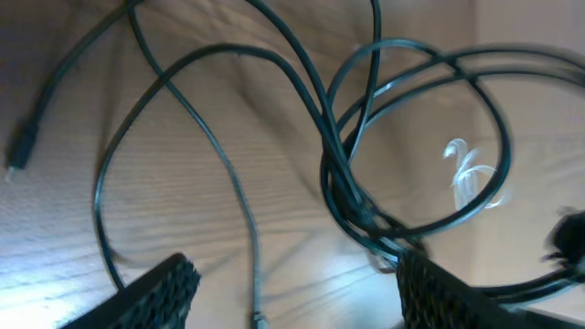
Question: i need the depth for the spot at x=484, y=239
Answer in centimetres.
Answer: 75.3

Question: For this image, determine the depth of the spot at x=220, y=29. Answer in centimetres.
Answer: 25.2

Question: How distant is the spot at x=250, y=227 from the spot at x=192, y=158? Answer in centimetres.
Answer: 8.5

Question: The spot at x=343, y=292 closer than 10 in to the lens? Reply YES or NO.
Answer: NO

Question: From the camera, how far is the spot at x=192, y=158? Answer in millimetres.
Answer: 236

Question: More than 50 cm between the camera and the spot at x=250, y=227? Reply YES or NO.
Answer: NO

